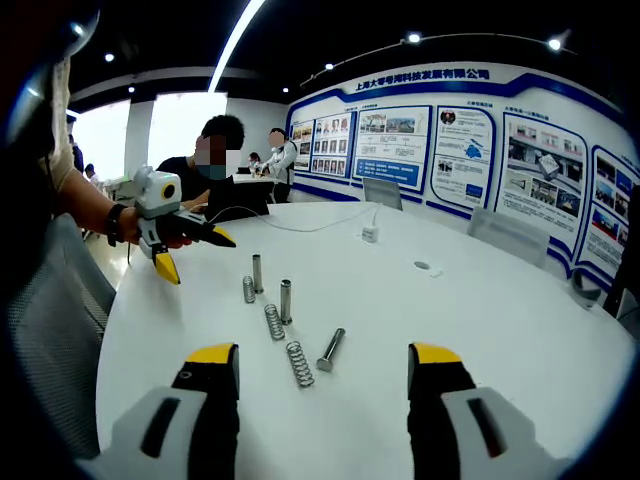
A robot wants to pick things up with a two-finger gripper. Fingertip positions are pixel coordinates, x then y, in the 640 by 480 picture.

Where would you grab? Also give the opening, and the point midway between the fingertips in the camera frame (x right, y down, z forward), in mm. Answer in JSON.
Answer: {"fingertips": [[245, 274], [266, 272]], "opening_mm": 33, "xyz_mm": [-99, 39, 295]}

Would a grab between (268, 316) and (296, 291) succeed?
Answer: Yes

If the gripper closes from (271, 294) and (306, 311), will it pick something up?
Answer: Yes

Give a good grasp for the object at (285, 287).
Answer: [[271, 294], [301, 314]]

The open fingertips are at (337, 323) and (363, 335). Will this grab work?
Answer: No

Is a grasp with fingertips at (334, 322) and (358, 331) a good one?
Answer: No

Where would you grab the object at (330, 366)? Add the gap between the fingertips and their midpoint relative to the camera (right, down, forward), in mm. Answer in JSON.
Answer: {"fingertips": [[319, 344], [347, 354]], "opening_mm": 32, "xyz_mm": [10, 110, 209]}

